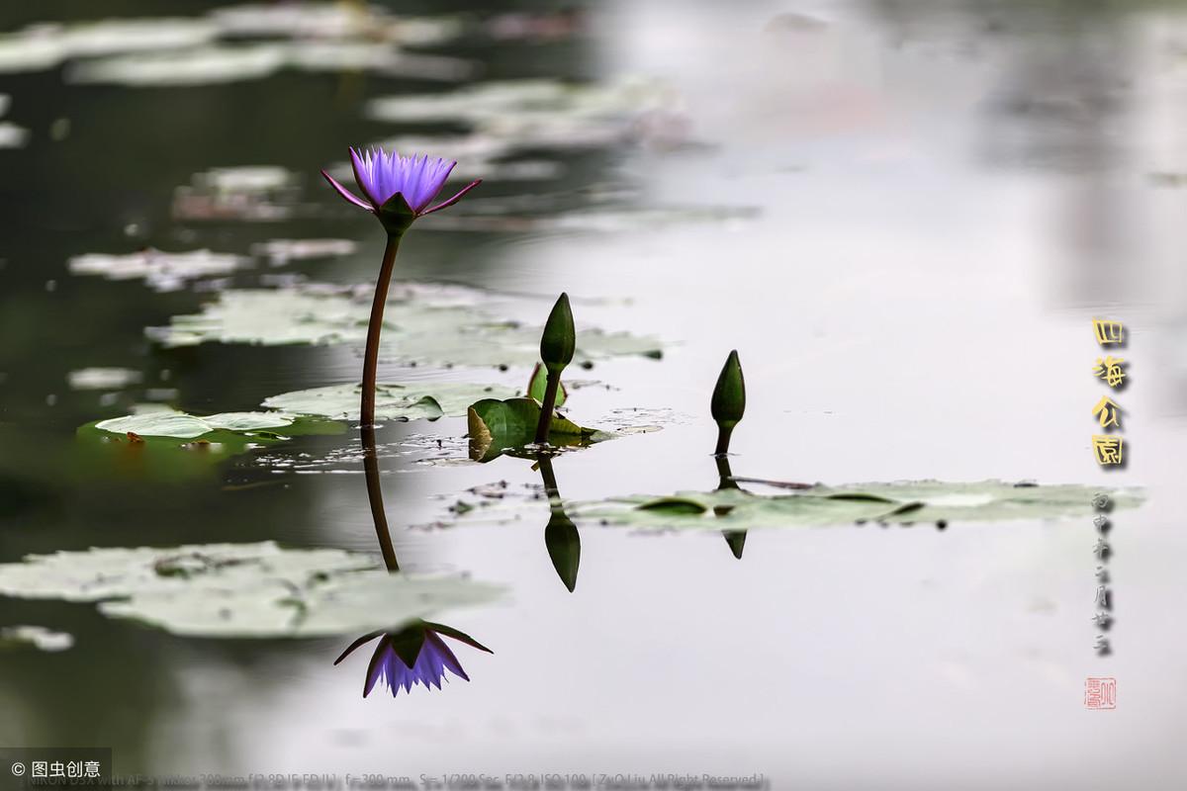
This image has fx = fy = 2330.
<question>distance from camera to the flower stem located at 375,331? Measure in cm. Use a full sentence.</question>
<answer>In this image, the depth of the flower stem located at 375,331 is roughly 159.9 centimetres.</answer>
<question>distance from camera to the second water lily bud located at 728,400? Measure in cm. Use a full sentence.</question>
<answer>In this image, the depth of the second water lily bud located at 728,400 is roughly 155.4 centimetres.</answer>
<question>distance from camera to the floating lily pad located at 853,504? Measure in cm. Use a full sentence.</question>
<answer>In this image, the depth of the floating lily pad located at 853,504 is roughly 142.5 centimetres.</answer>
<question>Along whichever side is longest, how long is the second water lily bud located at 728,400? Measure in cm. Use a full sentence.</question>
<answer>The actual length of the second water lily bud located at 728,400 is close to 6.8 centimetres.</answer>
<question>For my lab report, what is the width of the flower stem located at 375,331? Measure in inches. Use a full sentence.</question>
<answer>The real-world width of the flower stem located at 375,331 is close to 0.3 inches.</answer>
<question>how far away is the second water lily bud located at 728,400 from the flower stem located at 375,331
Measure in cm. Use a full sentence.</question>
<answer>Measured in 3D, the distance from the flower stem located at 375,331 to the second water lily bud located at 728,400 is 24.8 centimetres.</answer>
